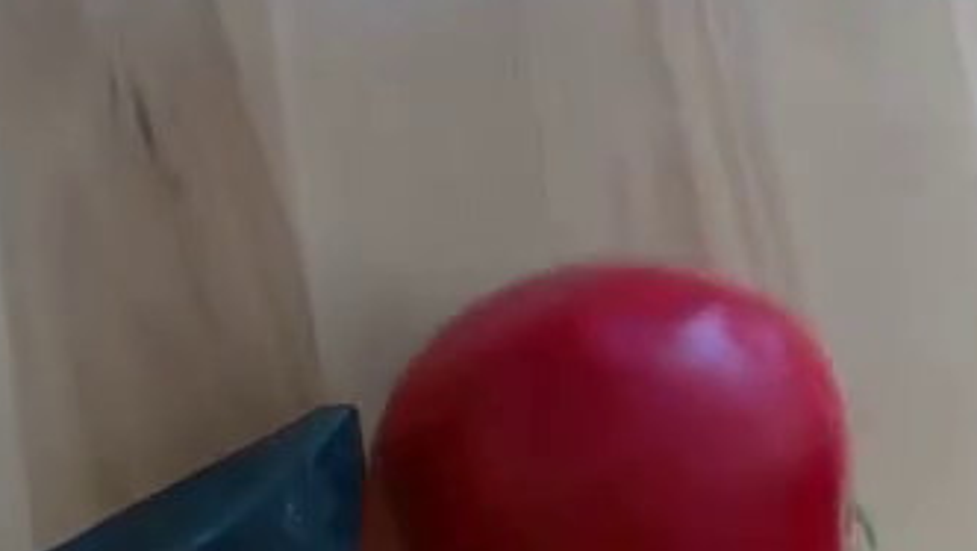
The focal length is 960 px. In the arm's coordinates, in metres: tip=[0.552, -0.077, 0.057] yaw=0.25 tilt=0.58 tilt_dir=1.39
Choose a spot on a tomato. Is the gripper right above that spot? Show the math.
Tomato: pixel (613, 523)
Spot straight below the gripper: (705, 447)
Offset right in the image ~ -0.010 m
Offset up in the image ~ -0.008 m
Image right, in the arm's axes = (cos(yaw), sin(yaw)) = (cos(0.25), sin(0.25)) = (0.969, 0.247)
Image up, in the arm's axes = (-sin(yaw), cos(yaw)) = (-0.247, 0.969)
Move = offset right * image right + offset up * image up = -0.010 * (0.969, 0.247) + (-0.008) * (-0.247, 0.969) = (-0.008, -0.010) m
Target = tip + move = (0.552, -0.077) + (-0.008, -0.010) = (0.544, -0.087) m
Distance to move = sqrt((-0.008)**2 + (-0.010)**2) = 0.013 m
Lined up (within 0.02 m)? 0.013 < 0.02, so yes
